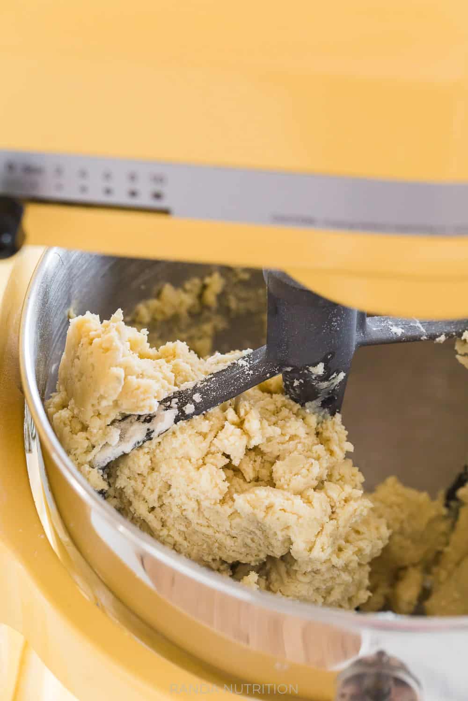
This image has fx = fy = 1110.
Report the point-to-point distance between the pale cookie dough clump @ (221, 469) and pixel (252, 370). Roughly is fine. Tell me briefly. Roughly 4 cm in a straight line.
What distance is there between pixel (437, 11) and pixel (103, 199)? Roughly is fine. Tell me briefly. My estimate is 11 cm.
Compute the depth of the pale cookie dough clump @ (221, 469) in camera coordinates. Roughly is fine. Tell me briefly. Roughly 42 cm from the viewpoint.
